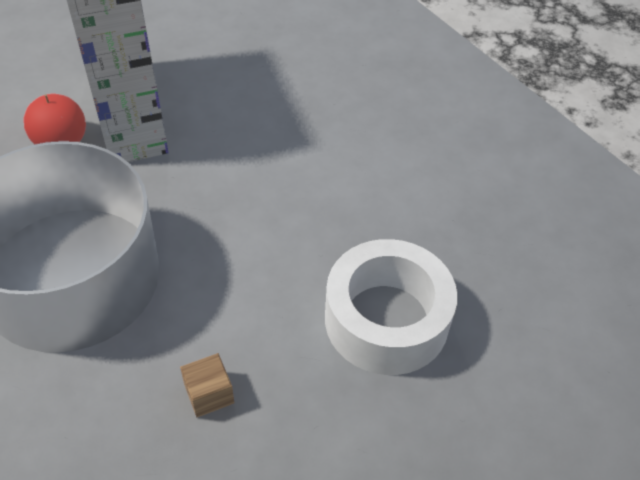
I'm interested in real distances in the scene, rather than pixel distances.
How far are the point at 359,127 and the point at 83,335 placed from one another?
1.258 ft

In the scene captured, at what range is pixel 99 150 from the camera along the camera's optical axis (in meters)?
0.699

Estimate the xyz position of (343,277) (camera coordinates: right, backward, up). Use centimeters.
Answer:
(2.1, -67.5, -3.3)

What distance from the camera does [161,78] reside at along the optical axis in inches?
35.67

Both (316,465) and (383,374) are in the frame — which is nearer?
(316,465)

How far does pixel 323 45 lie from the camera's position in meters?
0.953

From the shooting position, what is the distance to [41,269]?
28.54 inches

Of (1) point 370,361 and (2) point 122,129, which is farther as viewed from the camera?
(2) point 122,129

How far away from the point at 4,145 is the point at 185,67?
22.8 cm

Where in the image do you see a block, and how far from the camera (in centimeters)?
(207, 385), 62.2 centimeters

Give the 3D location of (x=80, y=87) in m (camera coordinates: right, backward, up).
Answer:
(-0.280, -0.892, 0.178)

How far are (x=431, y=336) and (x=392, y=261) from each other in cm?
8.9

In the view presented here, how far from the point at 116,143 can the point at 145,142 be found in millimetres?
30

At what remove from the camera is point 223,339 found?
68.8 centimetres

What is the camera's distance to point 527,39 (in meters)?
2.015

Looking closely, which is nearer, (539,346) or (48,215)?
(539,346)

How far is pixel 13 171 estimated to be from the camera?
0.706 meters

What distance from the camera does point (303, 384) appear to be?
66.2cm
